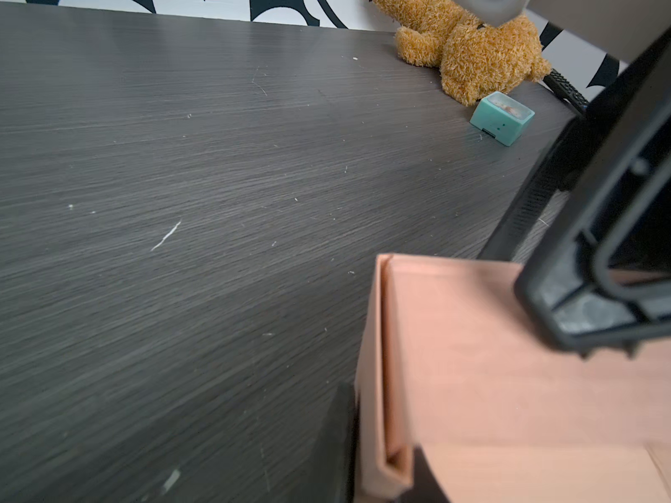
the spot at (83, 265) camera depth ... 16.3 cm
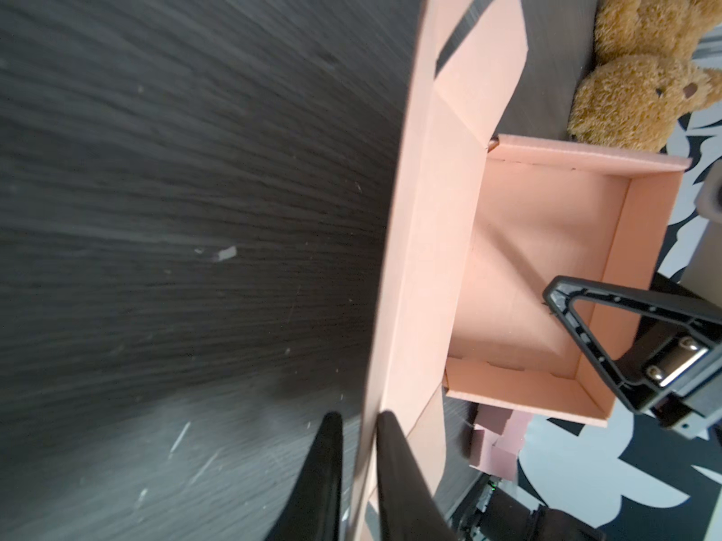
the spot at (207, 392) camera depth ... 10.2 cm
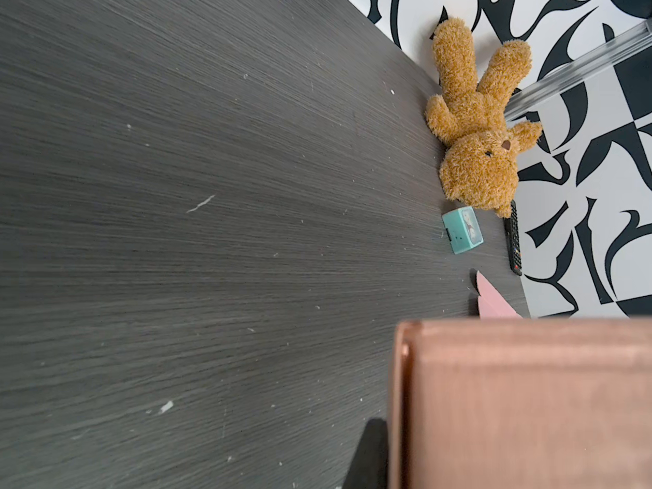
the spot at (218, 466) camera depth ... 21.6 cm
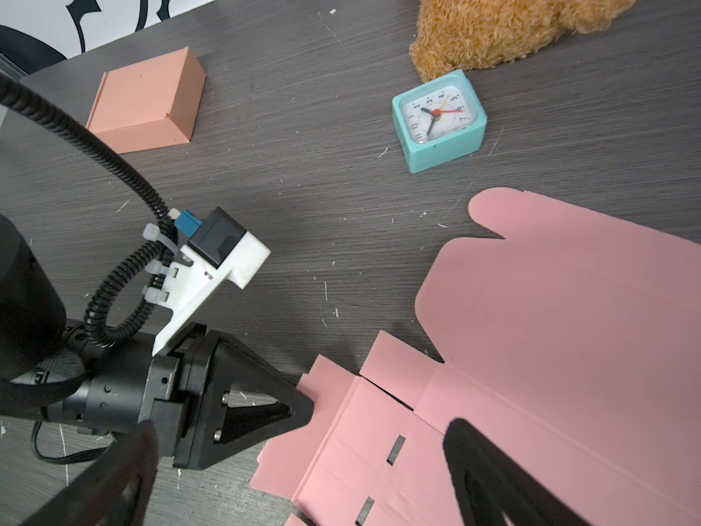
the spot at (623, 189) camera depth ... 24.2 cm
